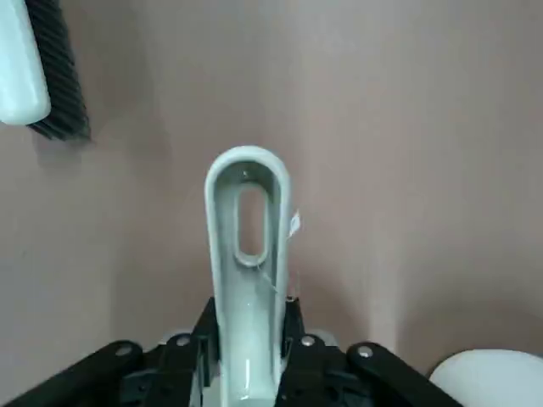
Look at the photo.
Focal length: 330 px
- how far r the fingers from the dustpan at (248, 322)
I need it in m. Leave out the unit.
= 0.013
